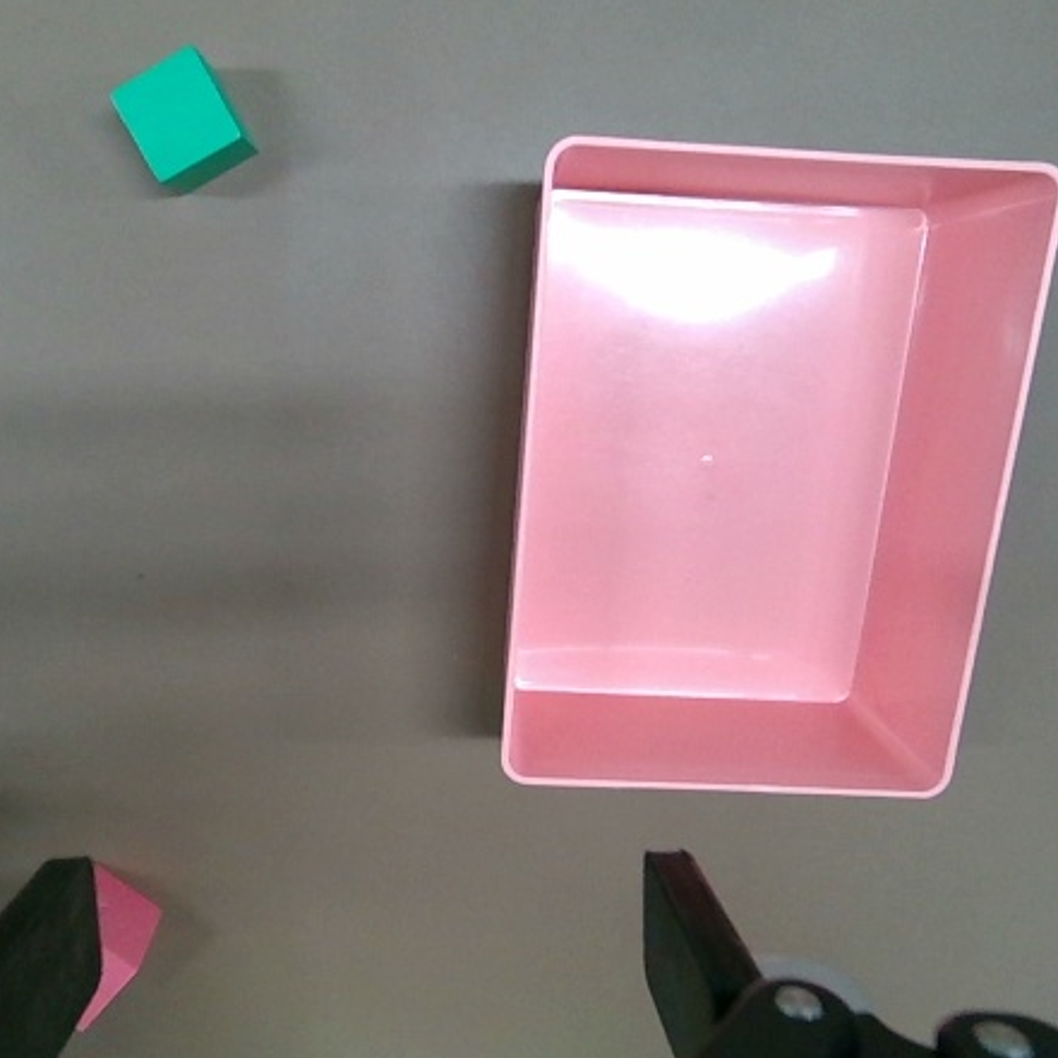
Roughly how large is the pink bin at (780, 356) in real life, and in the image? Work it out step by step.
Actual span ≈ 32.6 cm
Edge pixels: (761, 791), (806, 152)
Span in the image = √((806 - 761)² + (791 - 152)²) = 641 px
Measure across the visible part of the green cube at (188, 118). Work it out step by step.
Actual span ≈ 5.0 cm
Edge pixels: (140, 147), (227, 96)
Span in the image = √((227 - 140)² + (147 - 96)²) = 101 px
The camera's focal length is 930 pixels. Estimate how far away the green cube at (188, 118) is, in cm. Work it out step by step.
Distance from the camera = focal length · actual span / span in the image = 930 · 5.0 / 101 = 46.0 cm
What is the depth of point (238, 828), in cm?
60.9
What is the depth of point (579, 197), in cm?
51.2
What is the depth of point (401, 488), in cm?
55.3
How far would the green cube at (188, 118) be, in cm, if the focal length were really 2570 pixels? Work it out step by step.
Distance from the camera = focal length · actual span / span in the image = 2570 · 5.0 / 101 = 127.2 cm
